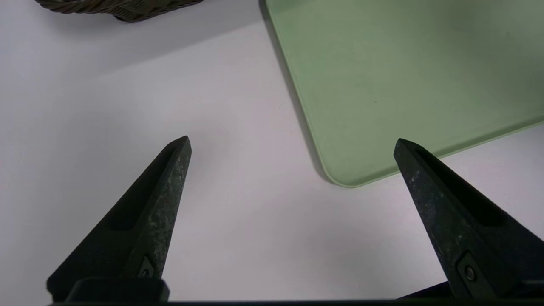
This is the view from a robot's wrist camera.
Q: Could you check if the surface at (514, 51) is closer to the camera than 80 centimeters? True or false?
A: True.
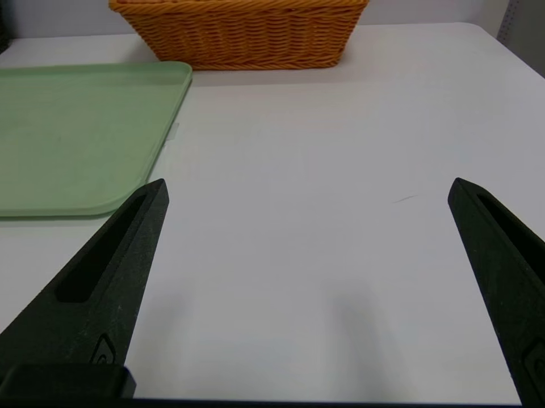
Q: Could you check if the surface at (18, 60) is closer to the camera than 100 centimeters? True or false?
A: True.
